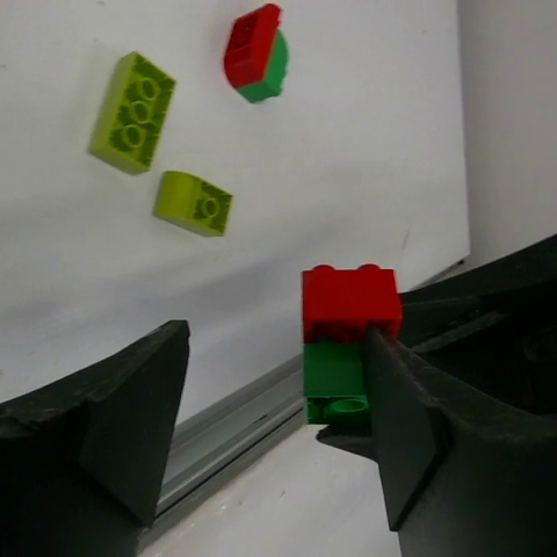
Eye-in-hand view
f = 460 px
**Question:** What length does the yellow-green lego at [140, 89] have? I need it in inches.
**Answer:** about 2.6 inches

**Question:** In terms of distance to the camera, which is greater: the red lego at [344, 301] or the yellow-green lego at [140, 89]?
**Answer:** the yellow-green lego

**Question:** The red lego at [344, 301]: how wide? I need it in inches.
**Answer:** about 1.2 inches

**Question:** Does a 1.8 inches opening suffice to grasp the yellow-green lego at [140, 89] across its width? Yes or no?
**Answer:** yes

